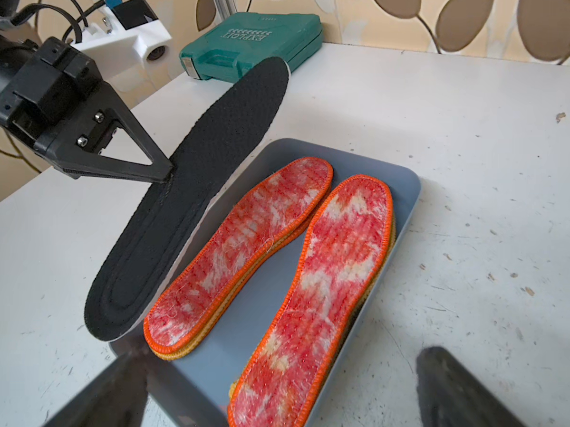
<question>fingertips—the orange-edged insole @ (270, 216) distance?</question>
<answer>240 mm</answer>
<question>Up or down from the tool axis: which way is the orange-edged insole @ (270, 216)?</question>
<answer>down</answer>
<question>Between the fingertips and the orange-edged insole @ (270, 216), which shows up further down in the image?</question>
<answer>the fingertips</answer>
